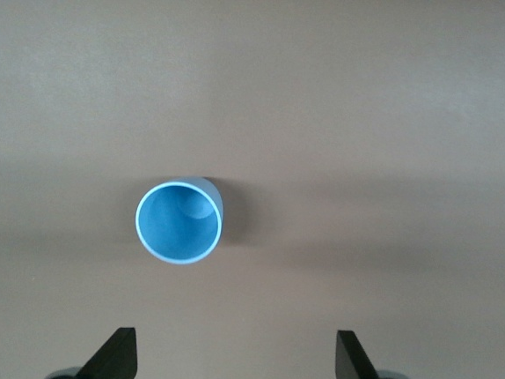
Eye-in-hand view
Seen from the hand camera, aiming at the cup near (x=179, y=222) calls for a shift up.
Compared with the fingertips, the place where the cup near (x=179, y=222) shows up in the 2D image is higher.
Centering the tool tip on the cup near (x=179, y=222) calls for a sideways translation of 0.082 m left.
